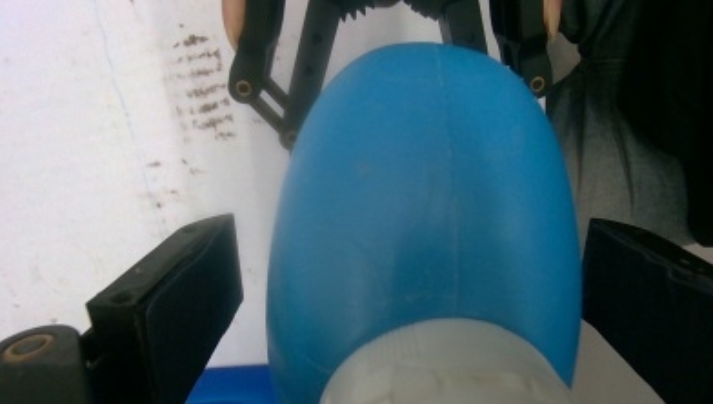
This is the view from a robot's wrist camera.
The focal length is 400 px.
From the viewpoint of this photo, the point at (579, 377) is 114.4 centimeters away.
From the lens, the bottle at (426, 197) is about 7.0 centimeters away.
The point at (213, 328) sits 8.7 centimeters from the camera.
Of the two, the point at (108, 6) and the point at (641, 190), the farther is the point at (641, 190).
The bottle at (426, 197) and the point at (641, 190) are 42.7 centimeters apart.
